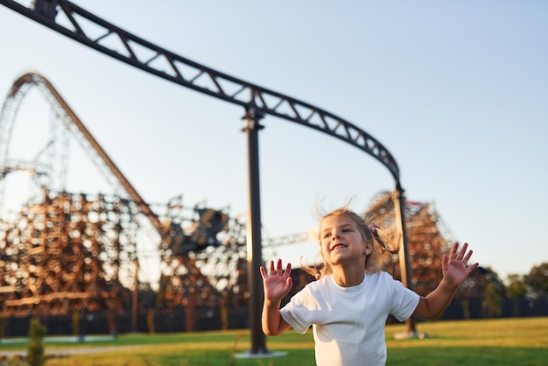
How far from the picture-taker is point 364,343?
6.75 feet

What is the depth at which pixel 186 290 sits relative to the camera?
88.8 feet

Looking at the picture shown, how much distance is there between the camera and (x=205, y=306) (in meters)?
27.9

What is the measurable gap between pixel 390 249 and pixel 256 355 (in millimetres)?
5976

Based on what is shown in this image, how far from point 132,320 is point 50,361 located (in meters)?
16.2

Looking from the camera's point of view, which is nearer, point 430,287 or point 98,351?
point 98,351

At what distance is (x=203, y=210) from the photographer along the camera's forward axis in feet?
80.0

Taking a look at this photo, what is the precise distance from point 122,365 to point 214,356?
64.5 inches

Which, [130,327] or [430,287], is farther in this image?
[430,287]

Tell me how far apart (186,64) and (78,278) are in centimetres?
2231

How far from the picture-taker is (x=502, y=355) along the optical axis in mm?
7098

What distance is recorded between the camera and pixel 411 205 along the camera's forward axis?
136 ft

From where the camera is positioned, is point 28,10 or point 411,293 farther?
point 28,10

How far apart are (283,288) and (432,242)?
1555 inches

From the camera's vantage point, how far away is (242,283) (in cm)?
3078

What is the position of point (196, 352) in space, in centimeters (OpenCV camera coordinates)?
(-151, 330, 941)

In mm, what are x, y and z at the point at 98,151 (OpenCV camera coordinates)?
(-9880, -1799, 27203)

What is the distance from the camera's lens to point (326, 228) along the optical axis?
224 cm

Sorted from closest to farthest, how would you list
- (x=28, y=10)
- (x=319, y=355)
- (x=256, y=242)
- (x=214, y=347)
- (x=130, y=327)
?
(x=319, y=355) → (x=28, y=10) → (x=256, y=242) → (x=214, y=347) → (x=130, y=327)

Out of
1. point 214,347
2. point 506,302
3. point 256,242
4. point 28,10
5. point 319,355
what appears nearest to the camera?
point 319,355

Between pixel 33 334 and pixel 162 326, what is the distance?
20.5m

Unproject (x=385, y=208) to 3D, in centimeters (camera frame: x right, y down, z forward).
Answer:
(512, 119, 2219)

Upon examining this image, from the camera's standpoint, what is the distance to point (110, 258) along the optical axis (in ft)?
88.1
